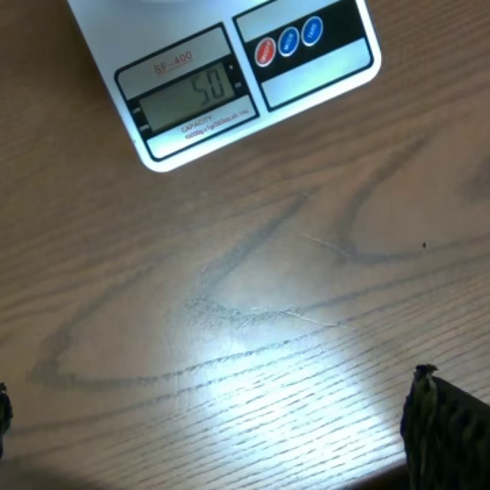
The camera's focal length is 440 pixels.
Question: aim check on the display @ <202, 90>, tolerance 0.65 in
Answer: Nope

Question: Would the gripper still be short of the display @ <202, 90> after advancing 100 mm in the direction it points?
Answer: Yep

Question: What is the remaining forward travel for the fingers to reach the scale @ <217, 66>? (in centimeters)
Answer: 19.7 cm

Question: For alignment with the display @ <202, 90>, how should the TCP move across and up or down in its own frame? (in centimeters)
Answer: Left 0.4 cm; up 4.1 cm

